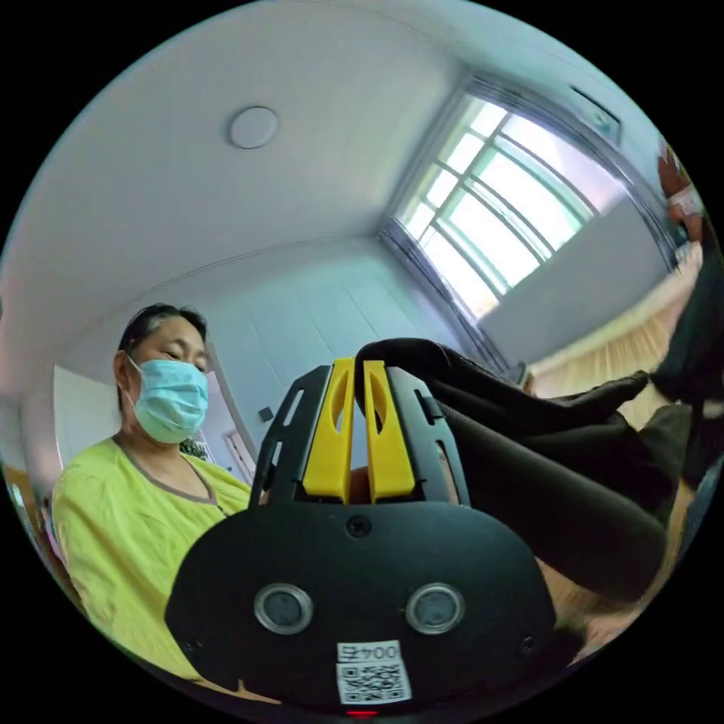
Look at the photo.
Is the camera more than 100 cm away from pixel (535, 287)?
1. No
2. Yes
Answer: 2.
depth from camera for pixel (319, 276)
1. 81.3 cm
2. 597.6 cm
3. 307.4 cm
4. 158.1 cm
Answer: 3.
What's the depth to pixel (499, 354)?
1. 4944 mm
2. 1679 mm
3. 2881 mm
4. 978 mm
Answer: 3.
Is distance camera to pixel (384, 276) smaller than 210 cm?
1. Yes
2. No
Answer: 2.
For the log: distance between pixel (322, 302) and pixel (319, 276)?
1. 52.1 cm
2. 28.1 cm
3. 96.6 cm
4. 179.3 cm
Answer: 1.
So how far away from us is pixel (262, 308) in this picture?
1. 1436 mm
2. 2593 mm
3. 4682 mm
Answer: 2.
